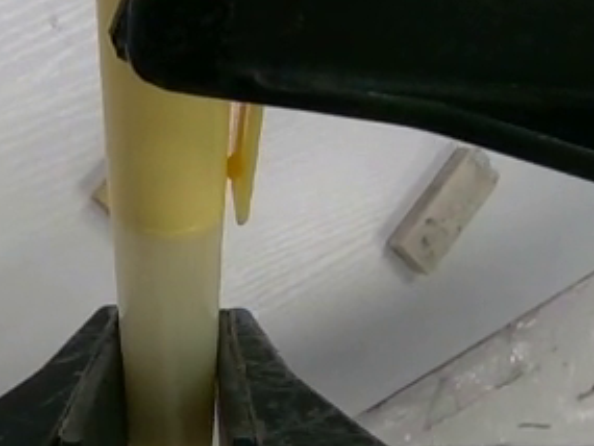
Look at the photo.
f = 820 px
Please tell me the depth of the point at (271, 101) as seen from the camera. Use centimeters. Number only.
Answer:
7.7
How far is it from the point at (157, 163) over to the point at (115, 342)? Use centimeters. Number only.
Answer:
3.7
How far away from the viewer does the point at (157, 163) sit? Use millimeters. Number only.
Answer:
95
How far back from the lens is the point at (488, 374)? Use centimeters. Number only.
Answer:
37.0
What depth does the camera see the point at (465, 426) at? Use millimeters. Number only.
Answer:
366
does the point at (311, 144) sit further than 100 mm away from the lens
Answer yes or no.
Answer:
Yes
